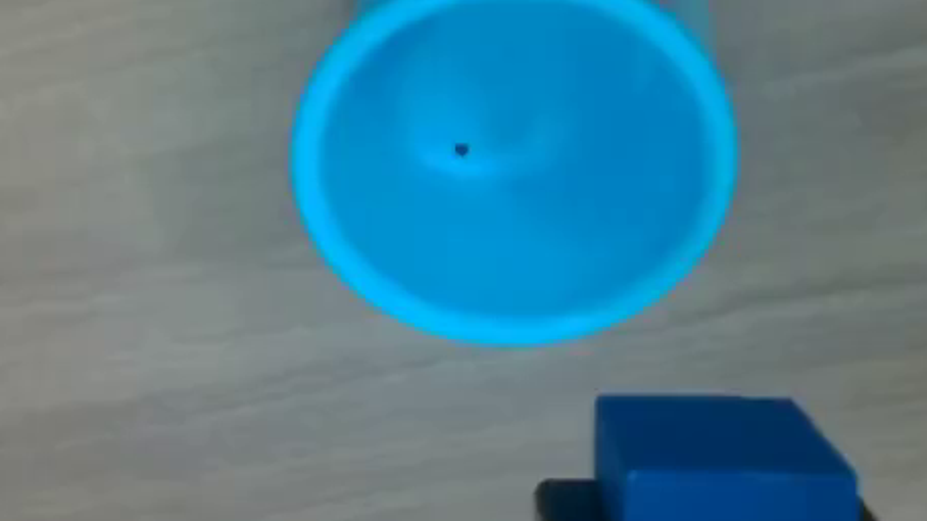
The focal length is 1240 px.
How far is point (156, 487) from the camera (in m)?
0.427
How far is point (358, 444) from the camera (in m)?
0.417
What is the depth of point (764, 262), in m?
0.380
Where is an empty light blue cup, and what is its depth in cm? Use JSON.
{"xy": [513, 160], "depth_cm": 35.3}
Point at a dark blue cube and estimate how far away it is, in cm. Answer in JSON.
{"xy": [721, 493], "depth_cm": 13.3}
